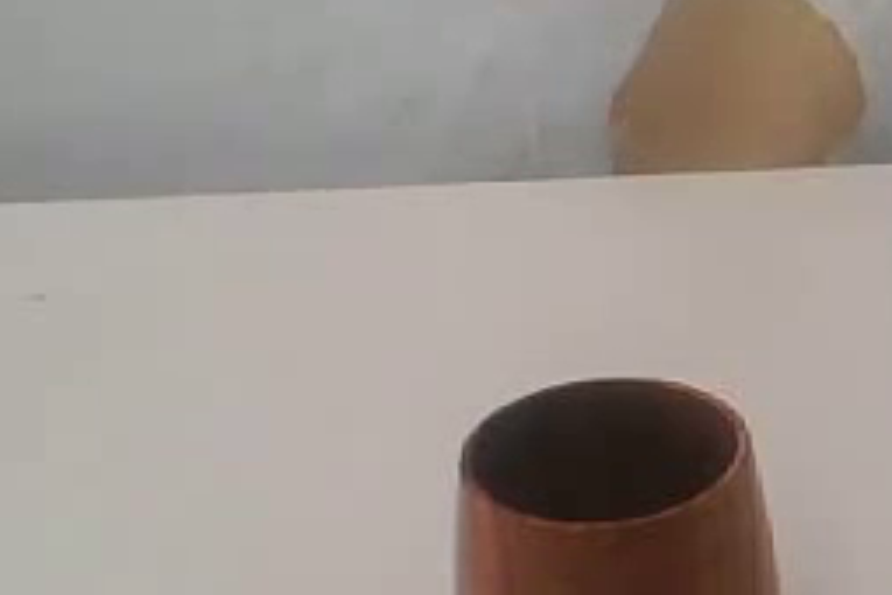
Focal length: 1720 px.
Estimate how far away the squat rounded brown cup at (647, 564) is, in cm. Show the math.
Actual size ≈ 6.8 cm
Edges: (461, 588), (770, 549)
Size in the image = √((770 − 461)² + (588 − 549)²) = 311 px
Distance = focal length × actual size ÷ size in the image = 1720 × 6.8 ÷ 311 = 37.6 cm
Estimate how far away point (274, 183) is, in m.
0.748
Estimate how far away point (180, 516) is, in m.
0.511
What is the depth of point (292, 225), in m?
0.689
